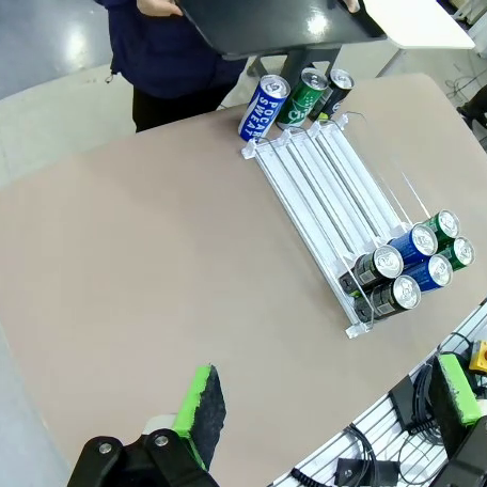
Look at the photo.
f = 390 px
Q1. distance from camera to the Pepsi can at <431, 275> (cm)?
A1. 56.9 cm

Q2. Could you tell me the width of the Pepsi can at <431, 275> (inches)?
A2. 2.4 in

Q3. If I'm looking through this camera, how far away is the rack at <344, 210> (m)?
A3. 0.710 m

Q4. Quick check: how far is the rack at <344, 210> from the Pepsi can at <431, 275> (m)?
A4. 0.217 m

